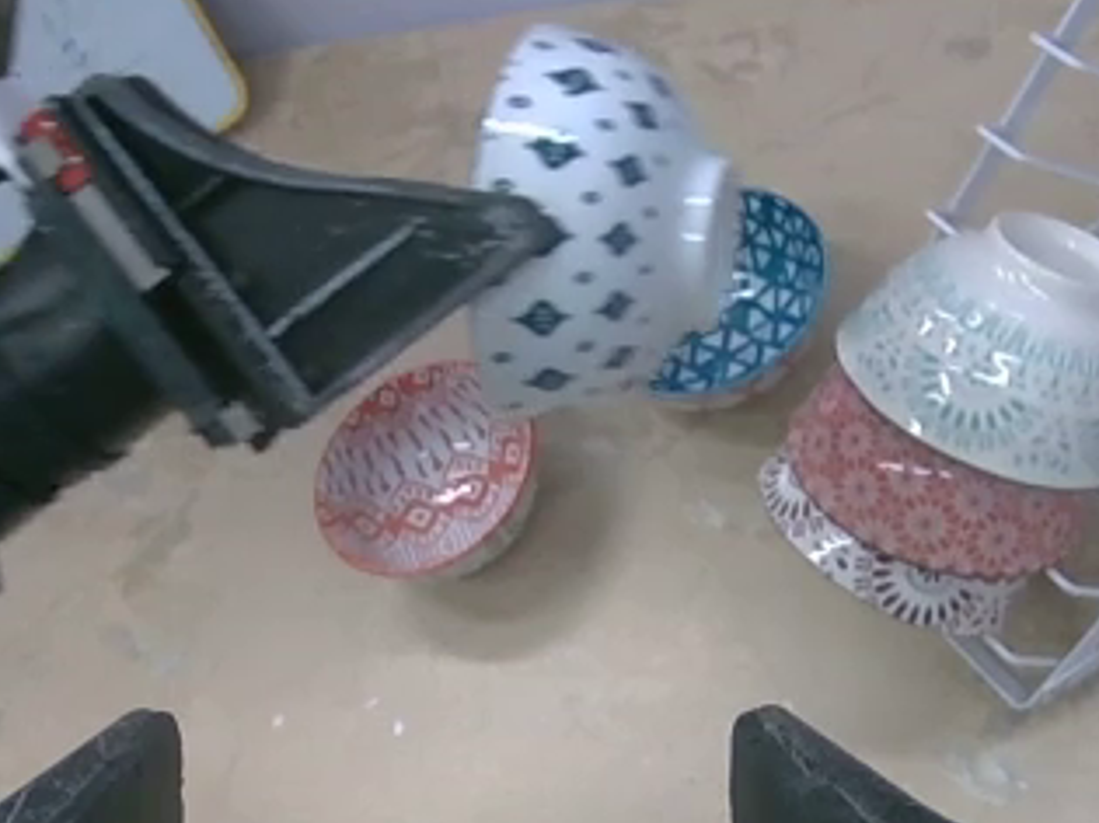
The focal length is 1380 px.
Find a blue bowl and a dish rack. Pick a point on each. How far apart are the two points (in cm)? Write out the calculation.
Blue bowl: pixel (730, 360), depth ≈ 66.7 cm
Dish rack: pixel (1010, 664), depth ≈ 56.0 cm
Gap across the image ≈ 17.0 cm
Depth gap = 66.7 − 56.0 = 10.7 cm
Total distance = √(gap across the image² + depth gap²) = √(17.0² + 10.7²) = 20.1 cm
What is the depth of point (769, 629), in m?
0.613
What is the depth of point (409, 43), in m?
0.890
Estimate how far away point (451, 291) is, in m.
0.356
